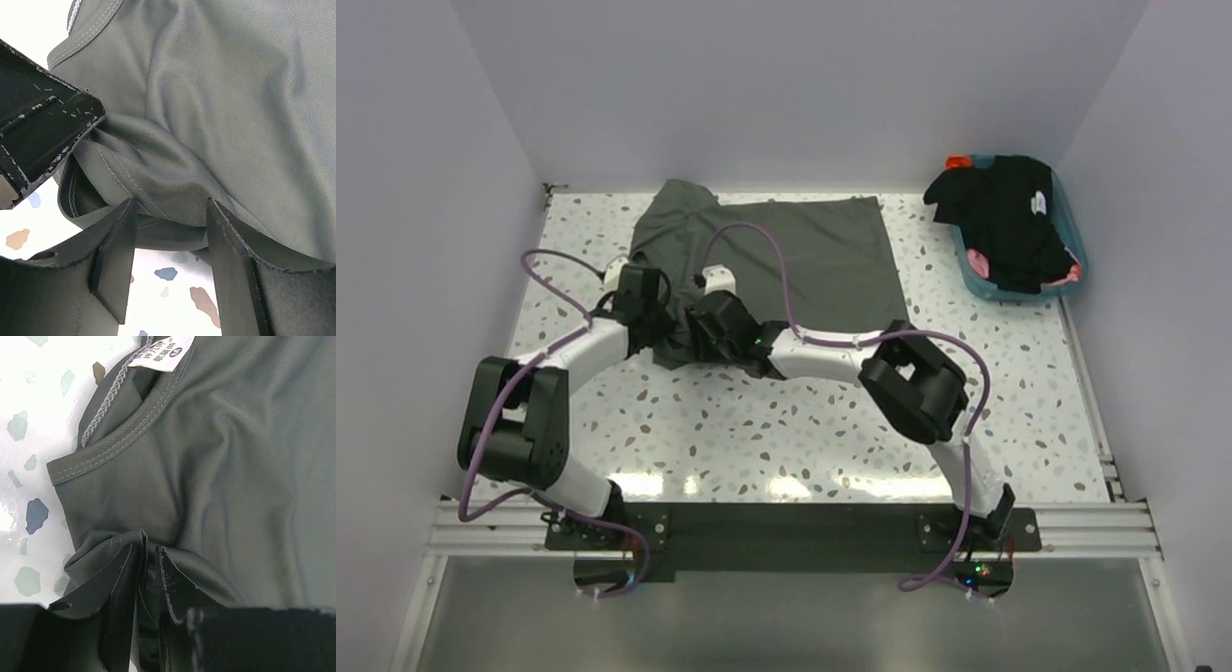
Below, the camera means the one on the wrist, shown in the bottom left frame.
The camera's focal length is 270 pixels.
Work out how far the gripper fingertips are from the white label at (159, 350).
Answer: Approximately 112 millimetres.
